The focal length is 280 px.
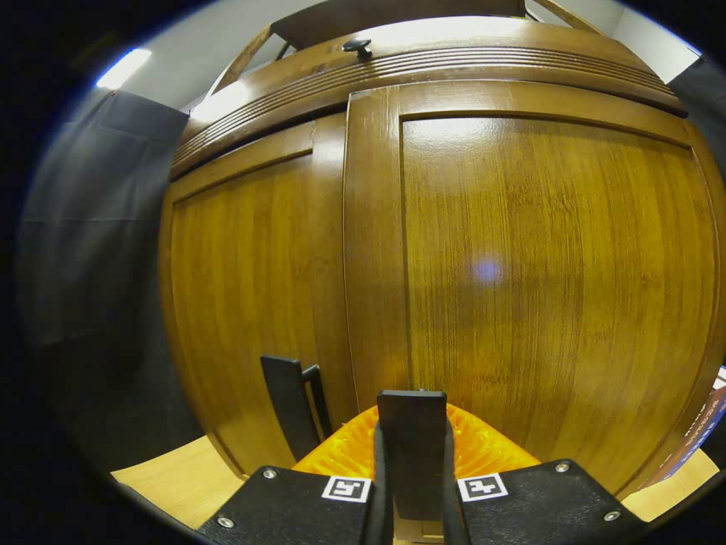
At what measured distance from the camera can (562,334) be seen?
0.362ft

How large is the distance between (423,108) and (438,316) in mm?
135

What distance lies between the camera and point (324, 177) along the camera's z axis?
0.167 metres

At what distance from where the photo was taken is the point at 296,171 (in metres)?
0.186

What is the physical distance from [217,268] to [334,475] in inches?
8.68

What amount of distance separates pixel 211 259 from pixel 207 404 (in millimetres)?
211

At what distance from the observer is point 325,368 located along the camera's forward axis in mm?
171

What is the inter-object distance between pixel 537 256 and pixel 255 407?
0.909ft

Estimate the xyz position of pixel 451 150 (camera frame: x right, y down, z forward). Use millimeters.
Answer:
(45, -75, 127)

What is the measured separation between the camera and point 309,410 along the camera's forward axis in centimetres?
15.5

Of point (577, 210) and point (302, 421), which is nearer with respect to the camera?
point (577, 210)

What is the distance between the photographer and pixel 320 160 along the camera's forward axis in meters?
0.169

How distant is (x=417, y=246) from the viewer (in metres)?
0.137

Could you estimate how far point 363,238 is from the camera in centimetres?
14.5

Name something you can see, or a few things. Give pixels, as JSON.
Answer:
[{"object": "black handle", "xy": [412, 444]}]

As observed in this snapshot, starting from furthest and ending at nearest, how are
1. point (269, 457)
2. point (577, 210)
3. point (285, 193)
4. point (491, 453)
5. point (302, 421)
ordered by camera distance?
1. point (269, 457)
2. point (285, 193)
3. point (302, 421)
4. point (577, 210)
5. point (491, 453)

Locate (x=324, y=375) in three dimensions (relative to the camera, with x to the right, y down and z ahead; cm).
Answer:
(-2.8, 7.9, 17.2)

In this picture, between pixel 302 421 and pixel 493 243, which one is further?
pixel 302 421
